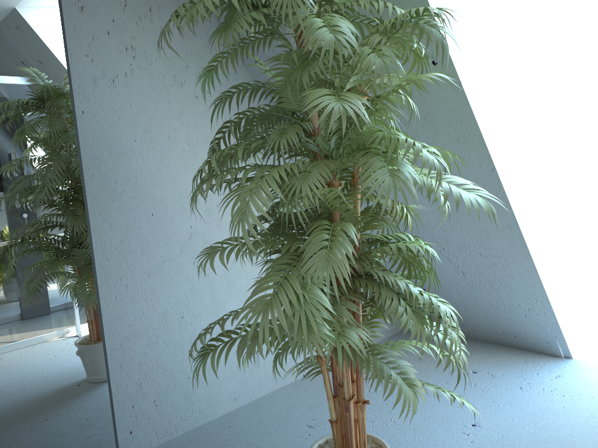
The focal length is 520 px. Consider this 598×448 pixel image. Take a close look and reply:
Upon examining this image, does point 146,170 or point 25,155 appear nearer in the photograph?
point 25,155

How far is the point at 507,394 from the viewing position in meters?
2.64

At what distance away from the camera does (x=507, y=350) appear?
3.22m

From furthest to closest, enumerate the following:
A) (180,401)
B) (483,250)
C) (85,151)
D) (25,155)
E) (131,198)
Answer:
(483,250), (180,401), (131,198), (85,151), (25,155)

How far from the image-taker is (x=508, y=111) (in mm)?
2363

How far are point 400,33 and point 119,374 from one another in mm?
1823

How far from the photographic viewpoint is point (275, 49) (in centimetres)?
250

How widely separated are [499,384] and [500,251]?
0.72 meters

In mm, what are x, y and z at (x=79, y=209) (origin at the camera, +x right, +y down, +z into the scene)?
(-918, -60, 2168)

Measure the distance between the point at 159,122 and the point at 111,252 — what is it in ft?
2.08

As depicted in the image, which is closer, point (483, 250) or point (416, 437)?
point (416, 437)

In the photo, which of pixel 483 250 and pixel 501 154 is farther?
pixel 483 250

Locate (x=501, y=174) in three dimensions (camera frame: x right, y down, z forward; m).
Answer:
(0.91, -0.22, 2.33)

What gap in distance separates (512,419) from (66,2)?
266 cm

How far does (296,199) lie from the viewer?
4.42 feet

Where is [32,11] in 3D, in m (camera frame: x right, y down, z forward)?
(-1.04, -0.83, 2.03)

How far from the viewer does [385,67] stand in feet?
4.13

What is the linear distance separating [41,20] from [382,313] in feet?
5.68

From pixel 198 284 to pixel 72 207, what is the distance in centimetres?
70

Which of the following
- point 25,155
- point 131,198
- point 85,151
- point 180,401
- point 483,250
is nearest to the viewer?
point 25,155

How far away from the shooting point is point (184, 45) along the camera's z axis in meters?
2.47

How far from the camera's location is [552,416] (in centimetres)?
239

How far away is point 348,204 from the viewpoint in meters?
1.46
